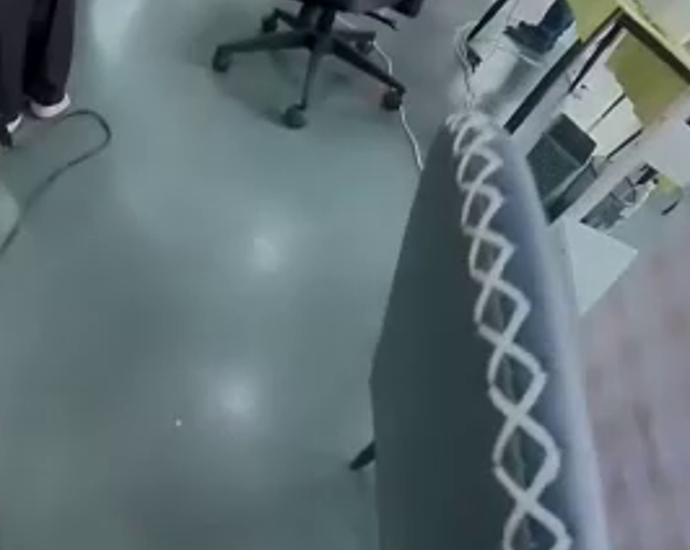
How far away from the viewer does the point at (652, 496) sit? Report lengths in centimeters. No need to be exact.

24

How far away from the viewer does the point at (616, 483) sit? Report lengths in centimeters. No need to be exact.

29

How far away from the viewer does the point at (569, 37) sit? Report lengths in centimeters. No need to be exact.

259

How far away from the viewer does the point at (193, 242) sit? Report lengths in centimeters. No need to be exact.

104

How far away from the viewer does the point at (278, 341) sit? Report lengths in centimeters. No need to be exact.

93

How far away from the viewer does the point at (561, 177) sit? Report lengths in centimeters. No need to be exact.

122

